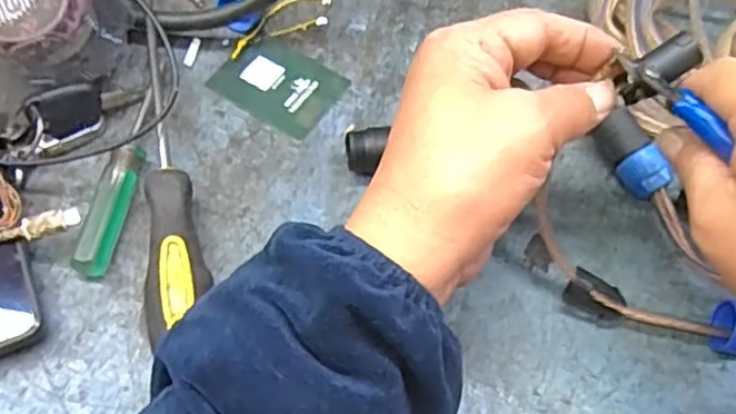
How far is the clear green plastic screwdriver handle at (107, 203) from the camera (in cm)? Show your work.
Edge pixels: (131, 146), (84, 278)
Physical size: about 7.6 cm
Size in the image = sqrt((131 - 84)^2 + (278 - 146)^2) = 140 px
Focal length: about 720 px
Depth = focal length * physical size / size in the image = 720 * 7.6 / 140 = 39.1 cm
